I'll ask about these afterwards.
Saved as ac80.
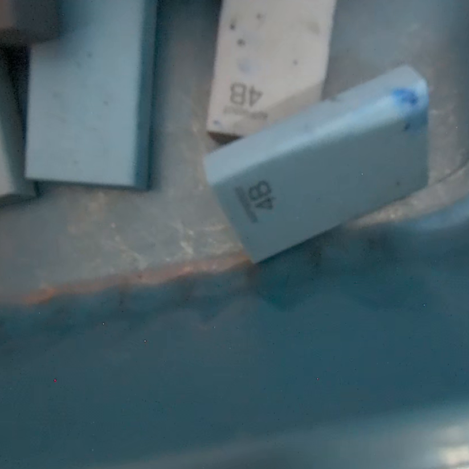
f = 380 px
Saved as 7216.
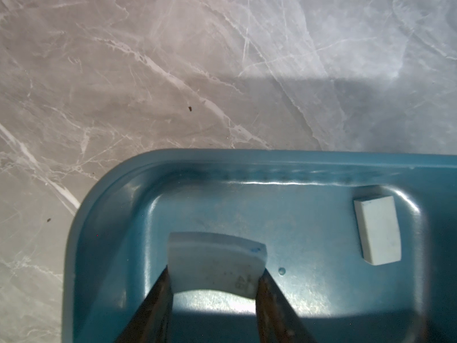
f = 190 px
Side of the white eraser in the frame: right.
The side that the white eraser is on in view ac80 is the right.
